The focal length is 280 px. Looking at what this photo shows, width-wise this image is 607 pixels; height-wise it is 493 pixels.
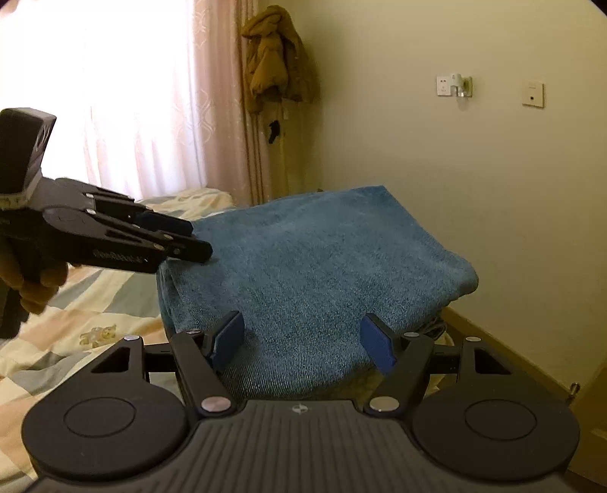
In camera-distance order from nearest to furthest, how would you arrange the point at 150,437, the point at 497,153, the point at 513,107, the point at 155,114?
the point at 150,437
the point at 513,107
the point at 497,153
the point at 155,114

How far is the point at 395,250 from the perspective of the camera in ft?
0.687

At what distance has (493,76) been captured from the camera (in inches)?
26.94

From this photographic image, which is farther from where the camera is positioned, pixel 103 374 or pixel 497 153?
pixel 497 153

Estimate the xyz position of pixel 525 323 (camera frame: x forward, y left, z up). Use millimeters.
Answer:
(829, -871, -256)

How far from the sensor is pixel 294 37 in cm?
131.0

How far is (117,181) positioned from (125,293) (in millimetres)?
1424

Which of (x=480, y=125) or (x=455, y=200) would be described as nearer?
(x=480, y=125)

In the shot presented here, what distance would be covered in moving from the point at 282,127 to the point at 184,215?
113.5 cm

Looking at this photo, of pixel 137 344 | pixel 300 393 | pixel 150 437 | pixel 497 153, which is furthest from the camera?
pixel 497 153

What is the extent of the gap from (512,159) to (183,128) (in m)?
1.772

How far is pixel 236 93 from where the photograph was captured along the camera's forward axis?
157.2cm

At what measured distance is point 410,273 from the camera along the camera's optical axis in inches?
7.22

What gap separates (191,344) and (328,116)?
1.786 metres

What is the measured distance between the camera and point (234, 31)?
53.71 inches

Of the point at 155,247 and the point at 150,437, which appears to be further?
the point at 155,247

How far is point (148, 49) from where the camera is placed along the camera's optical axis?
1.241 m

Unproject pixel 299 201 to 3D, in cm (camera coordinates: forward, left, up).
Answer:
(31.5, 0.2, 6.3)

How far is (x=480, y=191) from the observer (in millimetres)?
917

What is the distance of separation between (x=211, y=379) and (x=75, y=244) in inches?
5.13

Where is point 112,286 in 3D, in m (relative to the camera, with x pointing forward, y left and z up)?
(0.475, 0.373, -0.058)

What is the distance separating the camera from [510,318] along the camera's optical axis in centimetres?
89.6

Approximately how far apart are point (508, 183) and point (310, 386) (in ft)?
3.443
